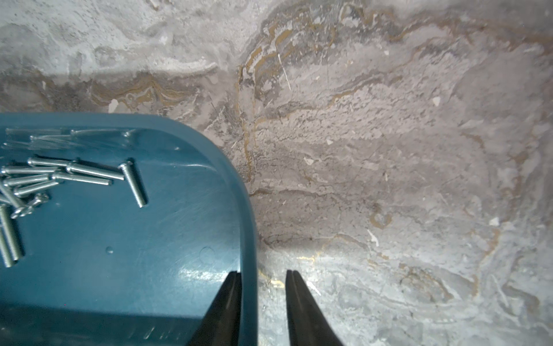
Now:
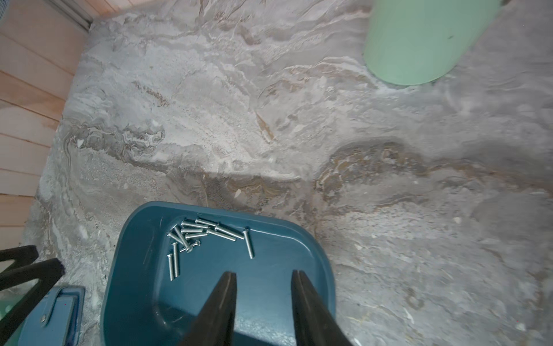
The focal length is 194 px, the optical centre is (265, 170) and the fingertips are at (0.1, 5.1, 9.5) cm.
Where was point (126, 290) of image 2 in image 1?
out of view
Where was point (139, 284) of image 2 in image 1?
out of view
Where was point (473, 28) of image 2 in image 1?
out of view
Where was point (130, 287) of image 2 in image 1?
out of view
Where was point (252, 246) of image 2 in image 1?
[141, 188]
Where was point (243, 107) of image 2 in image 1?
out of view
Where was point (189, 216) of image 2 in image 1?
[19, 155]
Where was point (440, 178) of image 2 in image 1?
[418, 42]
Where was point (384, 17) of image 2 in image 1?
out of view
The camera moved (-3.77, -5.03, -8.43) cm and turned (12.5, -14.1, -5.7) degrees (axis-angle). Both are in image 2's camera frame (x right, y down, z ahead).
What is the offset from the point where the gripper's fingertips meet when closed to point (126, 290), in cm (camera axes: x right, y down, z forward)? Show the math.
Same point in image 1: out of view, so can't triangulate
Depth ≈ 23.6 cm
Right of the camera ≈ -17.0 cm
Down from the camera ≈ 13.6 cm
From the fingertips = (right, down, depth) - fingertips = (-17.0, 13.6, 23.6) - (0.1, 5.1, 9.5) = (-17.1, 8.5, 14.1) cm
Would the fingertips close on that exact spot? no
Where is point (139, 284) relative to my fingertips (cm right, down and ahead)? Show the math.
Same point in image 1: out of view, so can't triangulate
Depth ≈ 25.2 cm
Right of the camera ≈ -16.4 cm
Down from the camera ≈ 13.8 cm
From the fingertips = (right, down, depth) - fingertips = (-16.4, 13.8, 25.2) - (0.1, 5.1, 9.5) = (-16.5, 8.7, 15.7) cm
Would the fingertips close on that exact spot? no
